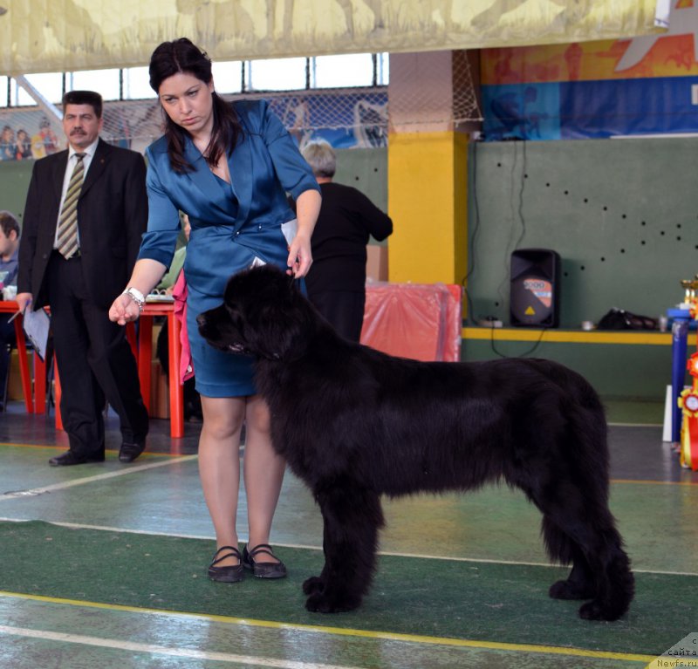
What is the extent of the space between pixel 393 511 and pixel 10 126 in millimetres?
10874

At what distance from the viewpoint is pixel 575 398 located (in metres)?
3.18

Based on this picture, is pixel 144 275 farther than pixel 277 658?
Yes

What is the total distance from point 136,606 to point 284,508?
1.64 m

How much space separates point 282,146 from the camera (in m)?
3.52

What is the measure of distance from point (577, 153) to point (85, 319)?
589 centimetres

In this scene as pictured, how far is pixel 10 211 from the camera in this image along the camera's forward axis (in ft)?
40.7

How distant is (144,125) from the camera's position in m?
13.5

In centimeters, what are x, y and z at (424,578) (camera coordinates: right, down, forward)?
(26, 84, 359)

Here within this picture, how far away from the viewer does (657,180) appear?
998 cm

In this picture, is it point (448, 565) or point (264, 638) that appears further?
point (448, 565)

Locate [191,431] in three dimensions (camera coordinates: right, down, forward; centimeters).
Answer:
(-111, 68, 732)

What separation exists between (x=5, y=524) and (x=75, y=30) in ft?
18.2

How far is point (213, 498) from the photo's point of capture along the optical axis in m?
3.63

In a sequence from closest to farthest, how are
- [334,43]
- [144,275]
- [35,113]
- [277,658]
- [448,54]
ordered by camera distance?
[277,658], [144,275], [334,43], [448,54], [35,113]

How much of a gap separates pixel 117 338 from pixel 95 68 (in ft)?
11.9

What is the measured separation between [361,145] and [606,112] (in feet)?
9.30

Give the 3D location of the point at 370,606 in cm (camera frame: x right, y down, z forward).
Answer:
(7, 85, 325)

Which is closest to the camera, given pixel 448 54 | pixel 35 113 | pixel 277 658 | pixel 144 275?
pixel 277 658

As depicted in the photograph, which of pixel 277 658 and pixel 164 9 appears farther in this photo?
pixel 164 9

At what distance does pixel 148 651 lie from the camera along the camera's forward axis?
281 cm

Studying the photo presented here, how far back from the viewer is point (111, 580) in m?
3.56

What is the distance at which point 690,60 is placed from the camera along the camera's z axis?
33.2 ft
